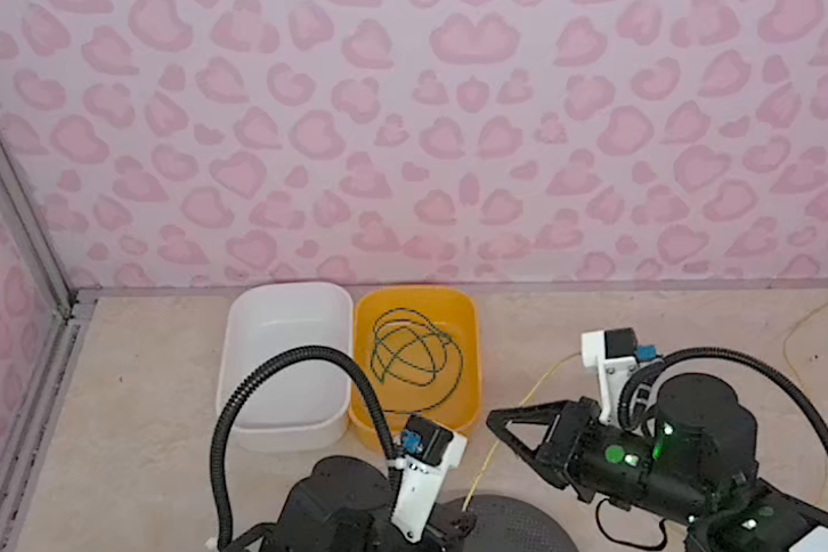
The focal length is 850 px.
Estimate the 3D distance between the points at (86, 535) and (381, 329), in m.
0.446
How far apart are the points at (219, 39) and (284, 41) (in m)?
0.074
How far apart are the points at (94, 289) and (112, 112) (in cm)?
31.3
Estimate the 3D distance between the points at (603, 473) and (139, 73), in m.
0.720
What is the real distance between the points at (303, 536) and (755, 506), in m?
0.329
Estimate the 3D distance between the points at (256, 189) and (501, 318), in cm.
37.9
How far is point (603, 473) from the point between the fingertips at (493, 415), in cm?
12.4
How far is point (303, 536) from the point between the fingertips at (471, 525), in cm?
23.2
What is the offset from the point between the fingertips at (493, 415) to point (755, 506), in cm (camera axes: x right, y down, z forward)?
18.2, 5.8, -14.2
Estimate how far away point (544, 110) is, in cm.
105.6
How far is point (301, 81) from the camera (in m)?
1.021
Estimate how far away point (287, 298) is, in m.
1.142
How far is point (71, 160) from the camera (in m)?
1.094
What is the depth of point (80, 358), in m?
1.172
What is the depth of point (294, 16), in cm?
96.2
